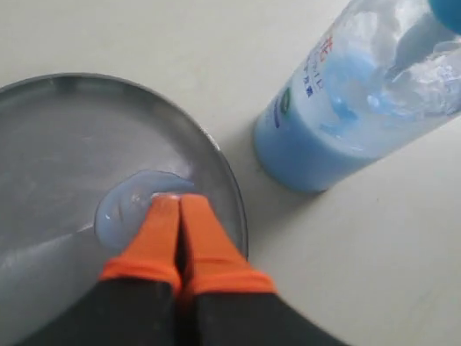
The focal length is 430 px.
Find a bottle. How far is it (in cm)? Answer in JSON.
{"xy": [378, 82], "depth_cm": 22.9}
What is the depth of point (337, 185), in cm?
37.1
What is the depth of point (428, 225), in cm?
36.8
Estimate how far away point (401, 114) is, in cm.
23.1
